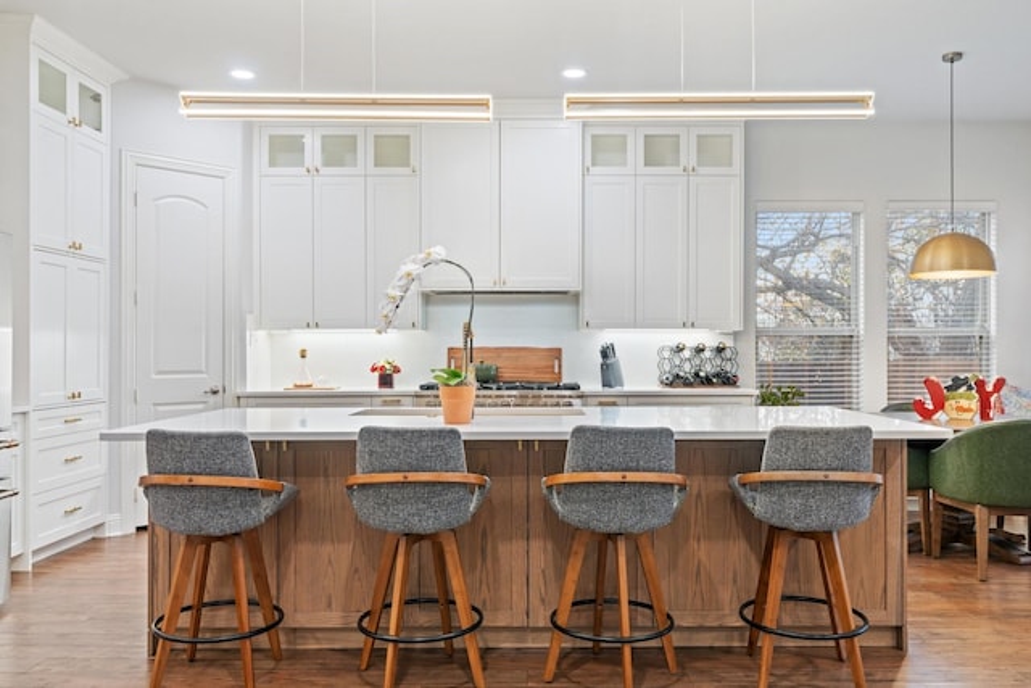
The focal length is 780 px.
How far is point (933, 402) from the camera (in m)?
4.590
